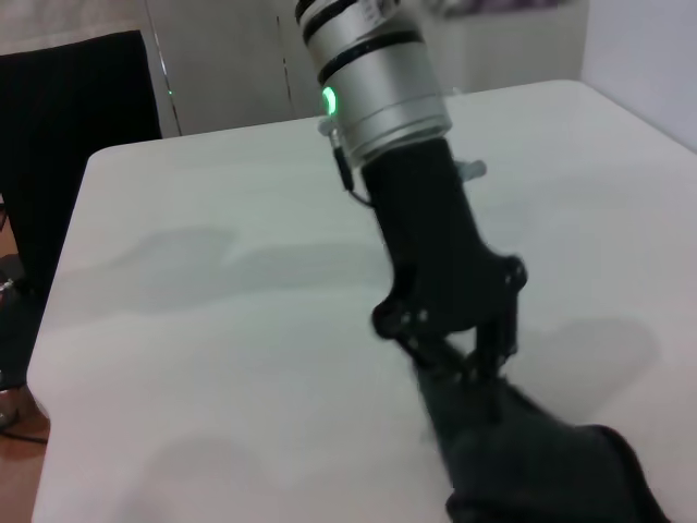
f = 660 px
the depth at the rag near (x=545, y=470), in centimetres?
29.1 centimetres
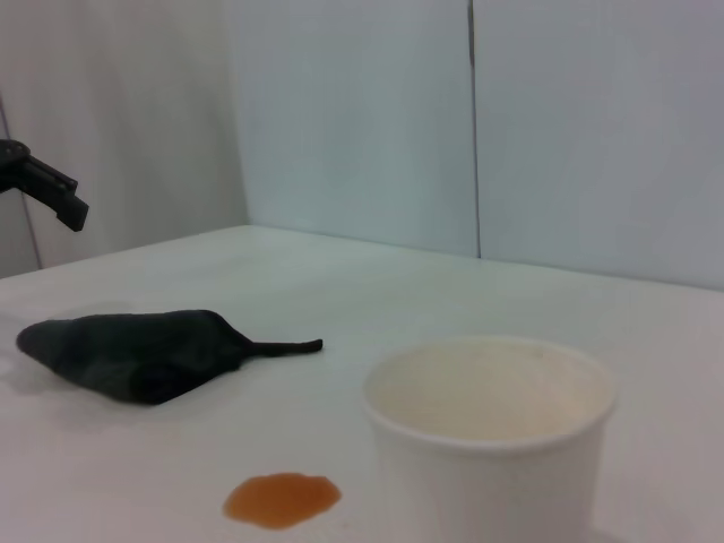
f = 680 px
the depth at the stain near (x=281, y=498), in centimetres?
29.2 centimetres
